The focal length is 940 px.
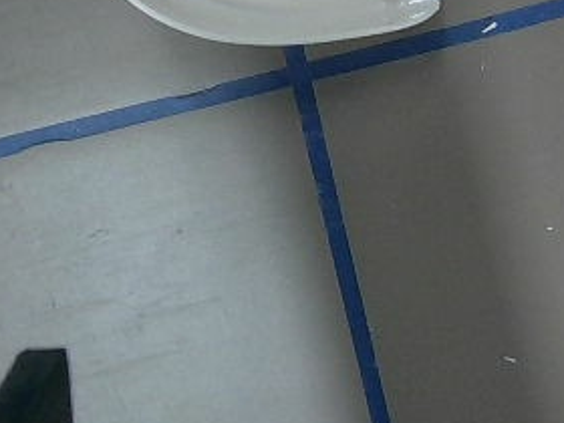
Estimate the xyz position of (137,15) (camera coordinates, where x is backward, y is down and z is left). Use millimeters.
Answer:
(-451, -95, 70)

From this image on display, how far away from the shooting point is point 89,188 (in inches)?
18.60

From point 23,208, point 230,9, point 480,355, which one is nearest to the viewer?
point 230,9

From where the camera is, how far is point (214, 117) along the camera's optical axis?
46.6 cm

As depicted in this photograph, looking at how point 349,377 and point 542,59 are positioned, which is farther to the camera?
point 349,377

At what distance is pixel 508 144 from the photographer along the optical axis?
476 millimetres

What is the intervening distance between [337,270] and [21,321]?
16.4 centimetres

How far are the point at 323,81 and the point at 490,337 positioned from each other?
163 mm

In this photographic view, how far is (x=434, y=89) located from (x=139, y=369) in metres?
0.209

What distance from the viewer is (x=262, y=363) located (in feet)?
1.645

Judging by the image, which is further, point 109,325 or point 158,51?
point 109,325

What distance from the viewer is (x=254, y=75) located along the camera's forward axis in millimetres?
461

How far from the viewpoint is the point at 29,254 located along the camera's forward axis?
48.0 centimetres

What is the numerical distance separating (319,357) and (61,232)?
0.486 ft

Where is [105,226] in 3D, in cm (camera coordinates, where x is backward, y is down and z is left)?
(-47.8, 0.7, 8.9)

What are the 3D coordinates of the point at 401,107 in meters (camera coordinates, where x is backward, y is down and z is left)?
(-0.469, -0.052, -0.060)

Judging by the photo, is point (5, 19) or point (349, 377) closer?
point (5, 19)

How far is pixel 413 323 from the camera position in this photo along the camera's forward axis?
19.65 inches

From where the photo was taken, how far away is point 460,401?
0.512 metres

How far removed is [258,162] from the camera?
47.3 cm

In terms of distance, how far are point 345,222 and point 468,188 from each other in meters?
0.065

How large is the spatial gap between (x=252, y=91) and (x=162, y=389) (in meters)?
0.164

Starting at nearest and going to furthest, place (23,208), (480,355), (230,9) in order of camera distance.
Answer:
(230,9) < (23,208) < (480,355)
